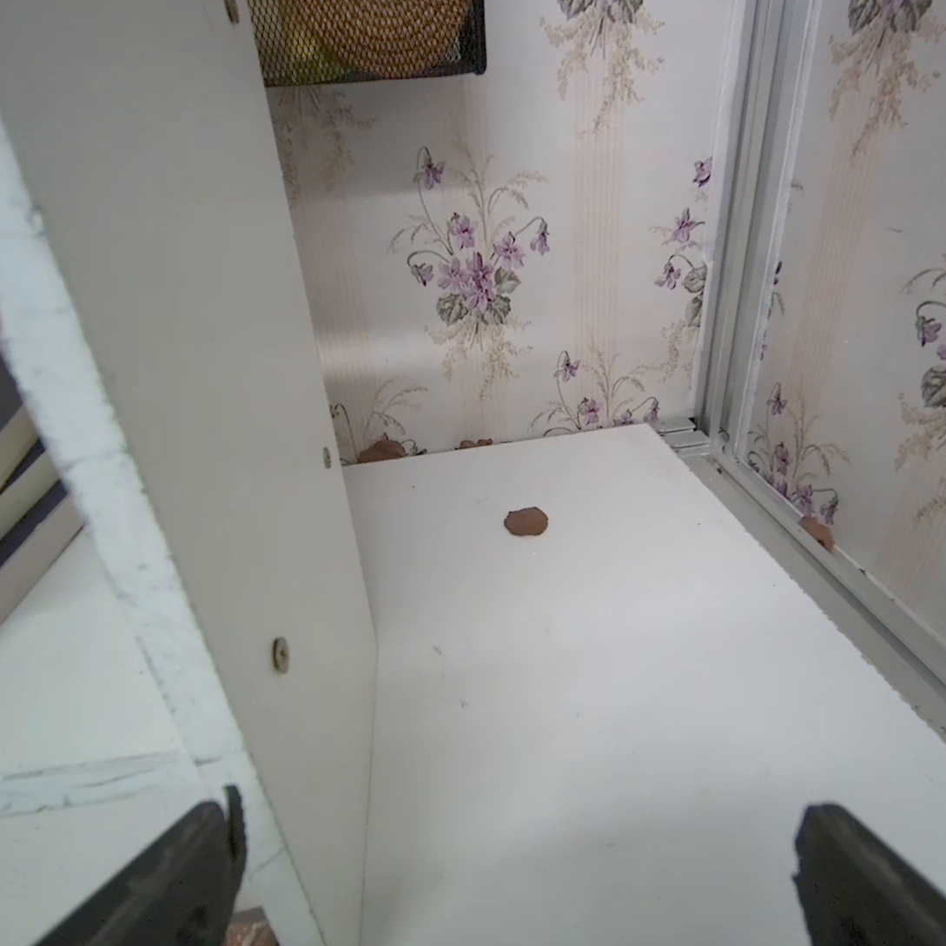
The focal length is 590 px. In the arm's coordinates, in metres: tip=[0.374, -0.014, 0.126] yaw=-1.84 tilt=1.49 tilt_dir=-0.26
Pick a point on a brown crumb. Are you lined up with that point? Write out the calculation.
Brown crumb: pixel (525, 520)
Where the gripper would land, going straight down: below the picture
Error right in the picture ≈ 0.005 m
Error up in the picture ≈ 0.283 m
Picture right, in the arm's axes = (cos(yaw), sin(yaw)) = (cos(-1.84), sin(-1.84)) = (-0.266, -0.964)
Picture up, in the arm's axes = (-sin(yaw), cos(yaw)) = (0.964, -0.266)
Move = error right × picture right + error up × picture up = 0.005 × (-0.266, -0.964) + 0.283 × (0.964, -0.266) = (0.271, -0.080) m
New position = tip + move = (0.374, -0.014) + (0.271, -0.080) = (0.645, -0.094) m
Distance to move = √(0.271² + (-0.080)²) = 0.283 m
Lined up (within 0.02 m)? 0.283 ≥ 0.02, so no
